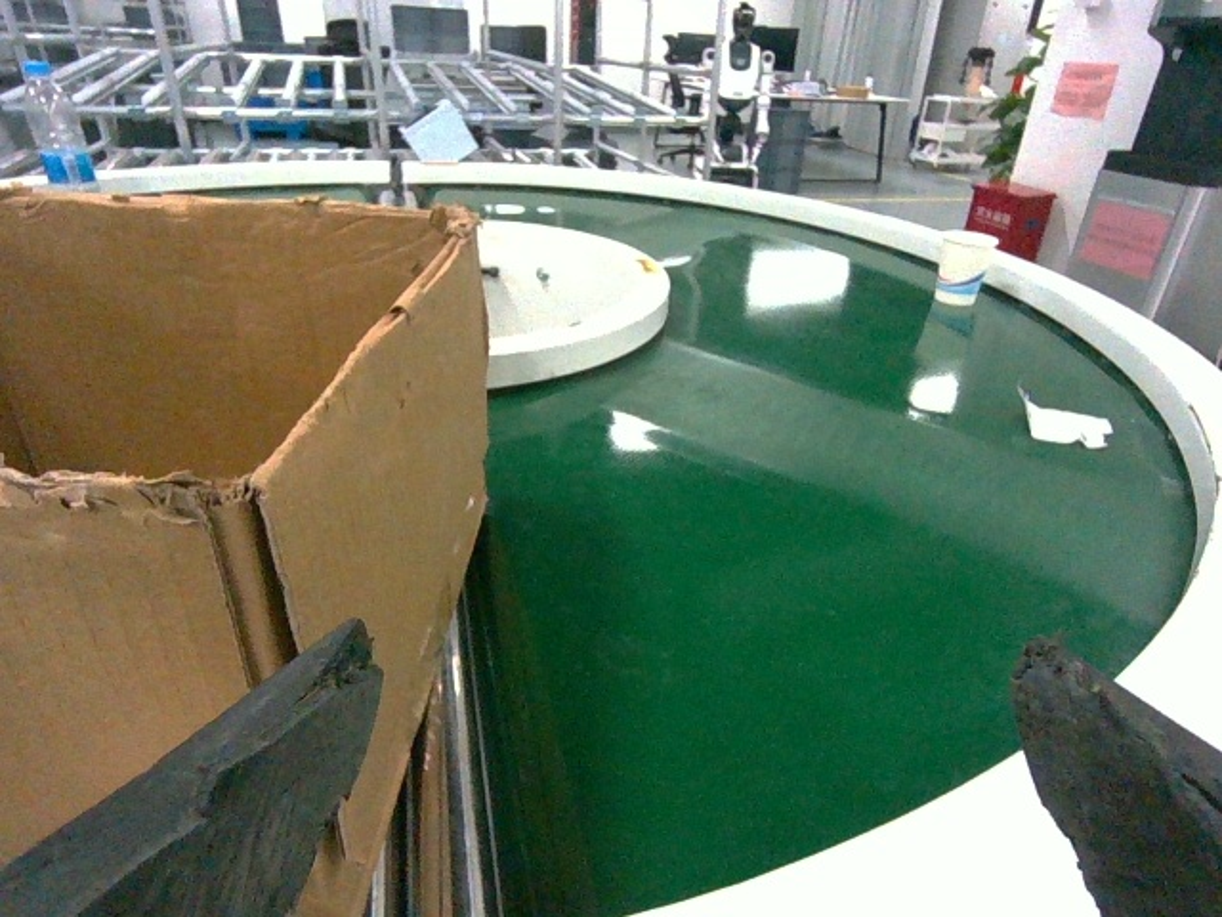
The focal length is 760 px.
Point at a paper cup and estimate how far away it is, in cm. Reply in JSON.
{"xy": [965, 264], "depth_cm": 99.8}
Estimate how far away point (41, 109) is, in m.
1.10
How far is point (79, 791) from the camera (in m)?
0.22
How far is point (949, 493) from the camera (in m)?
0.60
